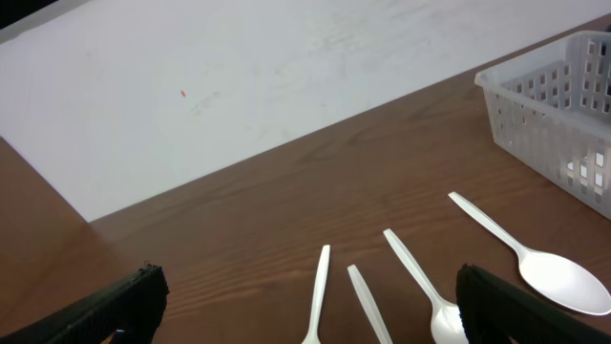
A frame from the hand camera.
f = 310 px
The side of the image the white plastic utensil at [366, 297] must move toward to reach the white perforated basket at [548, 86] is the right.
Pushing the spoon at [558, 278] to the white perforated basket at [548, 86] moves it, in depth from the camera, farther
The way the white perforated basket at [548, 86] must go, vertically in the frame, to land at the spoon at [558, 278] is down.
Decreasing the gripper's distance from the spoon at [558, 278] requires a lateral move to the right.
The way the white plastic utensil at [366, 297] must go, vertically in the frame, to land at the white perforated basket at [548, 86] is up.
